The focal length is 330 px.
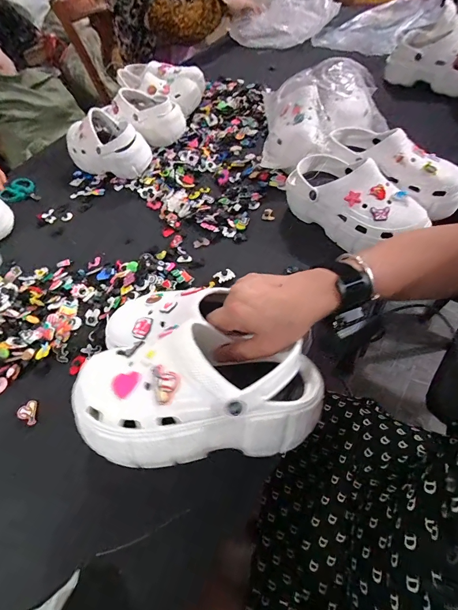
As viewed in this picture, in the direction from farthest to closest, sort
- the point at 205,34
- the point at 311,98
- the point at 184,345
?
the point at 205,34, the point at 311,98, the point at 184,345

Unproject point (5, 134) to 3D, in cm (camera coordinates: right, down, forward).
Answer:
(-118.6, -90.4, 175.5)

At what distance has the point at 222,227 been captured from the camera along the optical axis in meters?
0.638

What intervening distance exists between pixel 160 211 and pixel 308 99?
0.381 m

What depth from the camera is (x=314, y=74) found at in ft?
2.429

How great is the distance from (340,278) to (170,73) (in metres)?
0.867

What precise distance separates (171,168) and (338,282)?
0.569m

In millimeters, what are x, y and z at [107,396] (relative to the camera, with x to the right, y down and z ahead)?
(-115, 87, 314)

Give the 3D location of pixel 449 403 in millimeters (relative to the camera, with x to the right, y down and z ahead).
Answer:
(493, 221, 740)

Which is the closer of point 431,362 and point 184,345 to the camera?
point 184,345

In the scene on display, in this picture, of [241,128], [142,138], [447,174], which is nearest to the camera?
[447,174]

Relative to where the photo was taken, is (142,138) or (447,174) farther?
(142,138)

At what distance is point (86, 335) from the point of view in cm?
54.2

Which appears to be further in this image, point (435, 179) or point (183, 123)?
point (183, 123)

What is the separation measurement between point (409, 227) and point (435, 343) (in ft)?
3.080

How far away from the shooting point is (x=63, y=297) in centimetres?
58.9

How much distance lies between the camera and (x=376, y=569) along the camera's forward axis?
0.383m

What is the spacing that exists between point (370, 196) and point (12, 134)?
6.555ft

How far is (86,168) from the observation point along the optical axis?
808mm

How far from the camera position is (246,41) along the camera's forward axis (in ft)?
4.050

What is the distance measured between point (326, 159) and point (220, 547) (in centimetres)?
67.8

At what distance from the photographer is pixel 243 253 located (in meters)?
0.606

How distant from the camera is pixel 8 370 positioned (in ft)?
1.679
